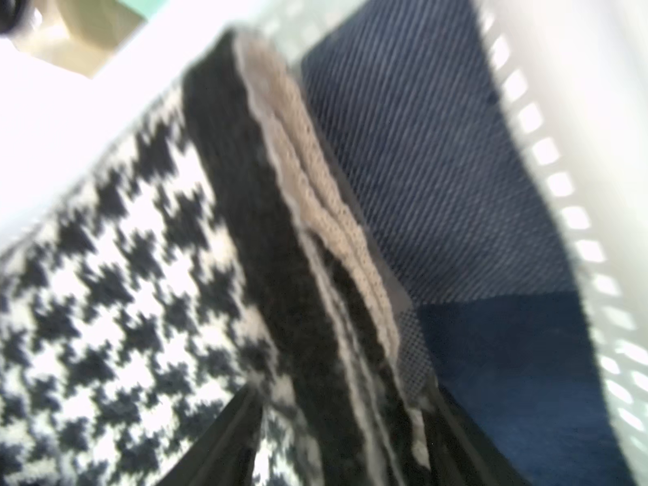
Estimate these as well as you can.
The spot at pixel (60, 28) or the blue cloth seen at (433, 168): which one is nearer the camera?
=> the blue cloth seen at (433, 168)
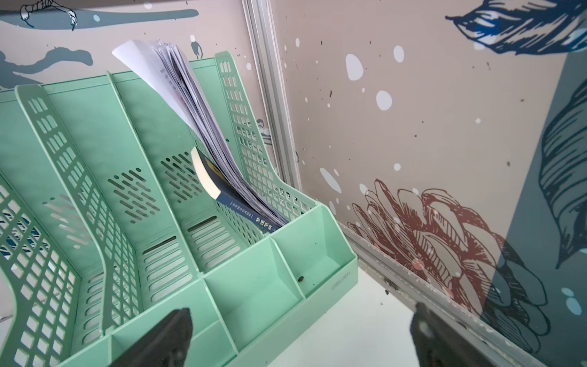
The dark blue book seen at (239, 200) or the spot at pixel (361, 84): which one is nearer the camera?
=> the dark blue book seen at (239, 200)
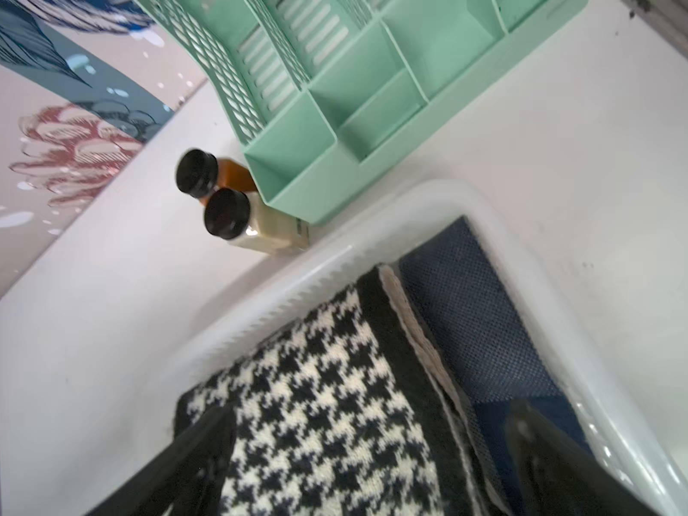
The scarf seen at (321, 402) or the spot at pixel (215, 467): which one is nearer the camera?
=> the spot at pixel (215, 467)
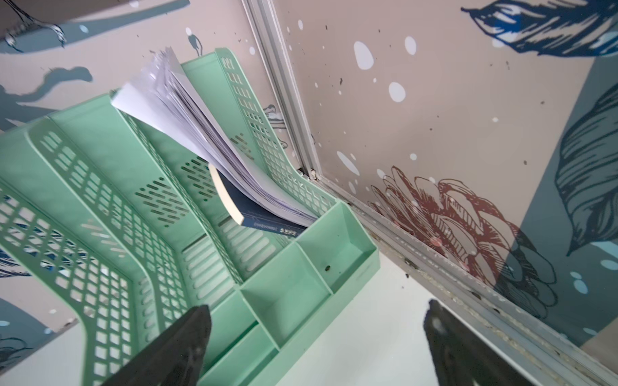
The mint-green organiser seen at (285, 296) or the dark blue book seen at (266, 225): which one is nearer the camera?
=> the dark blue book
